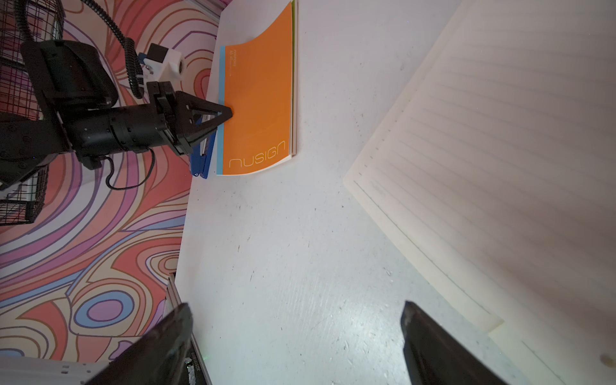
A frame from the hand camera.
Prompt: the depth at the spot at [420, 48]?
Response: 0.172 m

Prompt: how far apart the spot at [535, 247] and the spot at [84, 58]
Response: 0.460 m

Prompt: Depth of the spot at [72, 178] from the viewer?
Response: 0.491 m

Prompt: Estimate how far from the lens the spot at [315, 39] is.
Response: 0.273 m

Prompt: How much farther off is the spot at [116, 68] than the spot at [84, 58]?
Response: 0.233 m

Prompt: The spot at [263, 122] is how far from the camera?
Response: 0.322 m

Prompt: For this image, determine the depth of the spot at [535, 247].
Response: 0.112 m

